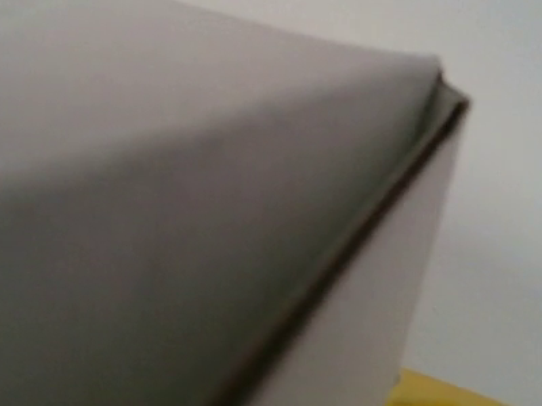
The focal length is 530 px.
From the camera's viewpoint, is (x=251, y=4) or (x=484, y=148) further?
(x=251, y=4)

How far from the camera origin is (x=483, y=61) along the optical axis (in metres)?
0.32

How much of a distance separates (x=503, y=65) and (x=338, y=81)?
0.348 feet

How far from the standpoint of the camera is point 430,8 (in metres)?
0.34

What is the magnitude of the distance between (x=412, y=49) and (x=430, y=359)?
7.32 inches

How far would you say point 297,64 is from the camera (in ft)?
1.00

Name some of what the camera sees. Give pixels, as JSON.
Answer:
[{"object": "box", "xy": [79, 225]}]

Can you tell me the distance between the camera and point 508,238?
262 millimetres

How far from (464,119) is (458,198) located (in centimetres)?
5.4

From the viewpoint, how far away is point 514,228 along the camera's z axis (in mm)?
265

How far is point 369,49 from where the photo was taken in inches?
12.56

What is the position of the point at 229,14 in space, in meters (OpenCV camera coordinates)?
(-0.026, -0.118, 0.323)

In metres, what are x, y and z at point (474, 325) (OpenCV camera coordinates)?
(0.088, 0.053, 0.238)

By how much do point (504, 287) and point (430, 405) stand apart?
19.4 centimetres

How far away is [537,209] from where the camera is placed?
27.2cm

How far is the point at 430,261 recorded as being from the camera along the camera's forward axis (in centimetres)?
25.2
